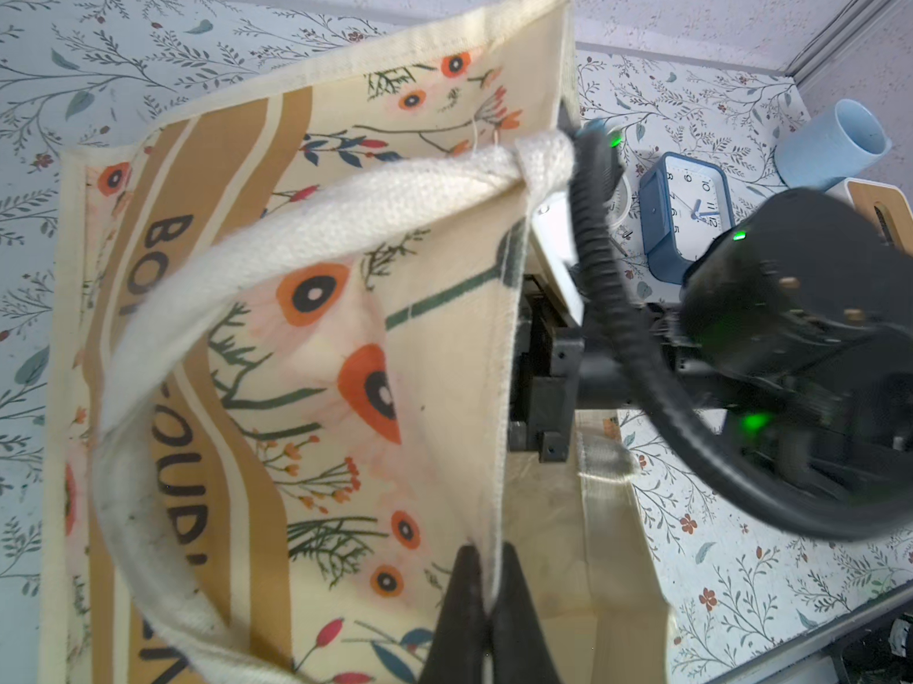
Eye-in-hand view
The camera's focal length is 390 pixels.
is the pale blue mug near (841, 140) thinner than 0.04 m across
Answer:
No
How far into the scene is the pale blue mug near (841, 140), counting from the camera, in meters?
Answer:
0.514 m
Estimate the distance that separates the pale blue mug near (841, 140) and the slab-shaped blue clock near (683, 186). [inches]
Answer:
10.1 in
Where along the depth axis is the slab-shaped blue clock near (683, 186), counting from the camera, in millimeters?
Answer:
458 mm
